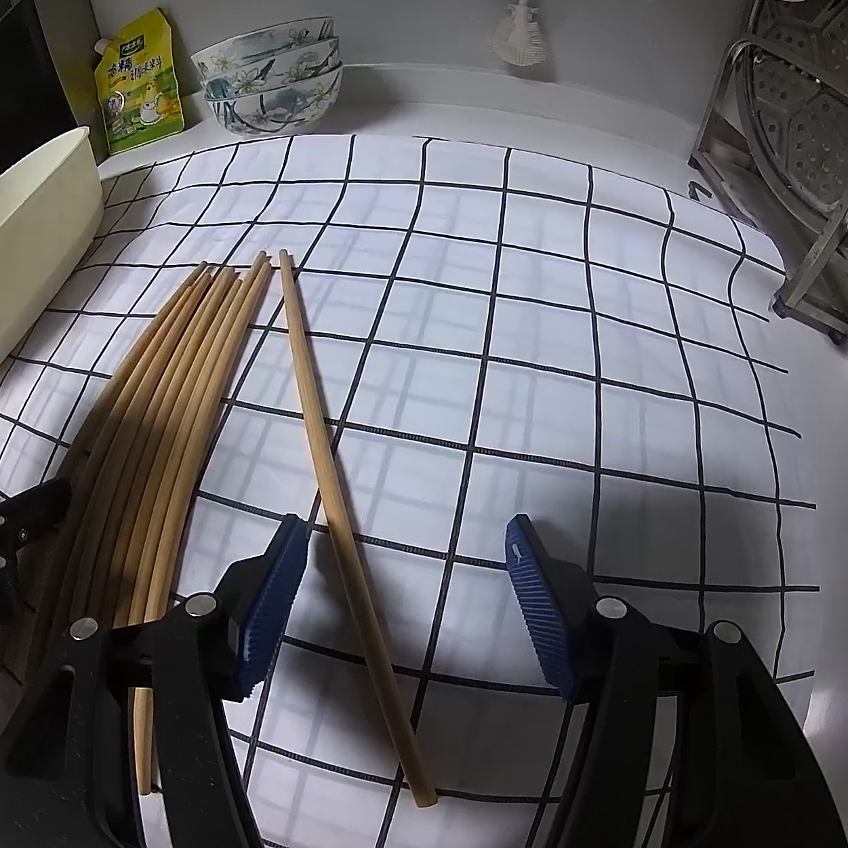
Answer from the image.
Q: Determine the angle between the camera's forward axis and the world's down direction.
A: Approximately 28 deg
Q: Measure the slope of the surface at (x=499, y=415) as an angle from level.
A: Approximately 0 deg
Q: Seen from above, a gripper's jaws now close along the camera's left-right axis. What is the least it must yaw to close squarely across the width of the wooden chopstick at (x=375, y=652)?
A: Approximately 18 deg
